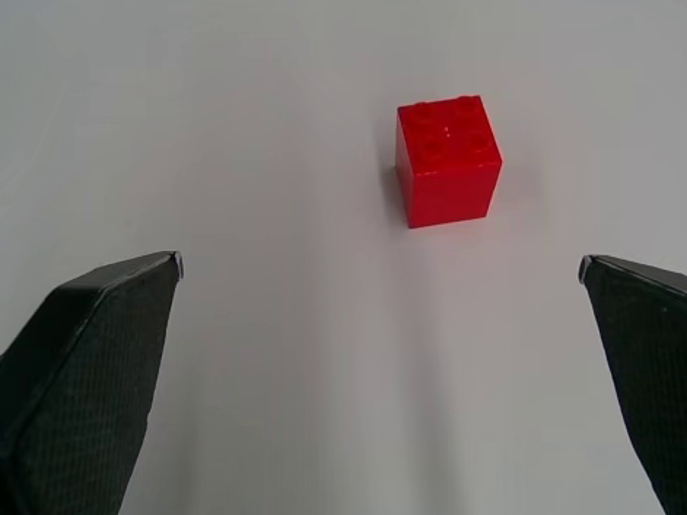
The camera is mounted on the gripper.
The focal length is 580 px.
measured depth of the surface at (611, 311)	9.1 cm
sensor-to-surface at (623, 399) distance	8.7 cm
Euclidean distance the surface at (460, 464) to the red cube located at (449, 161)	9.8 cm
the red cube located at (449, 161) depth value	19.0 cm
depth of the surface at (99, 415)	7.0 cm
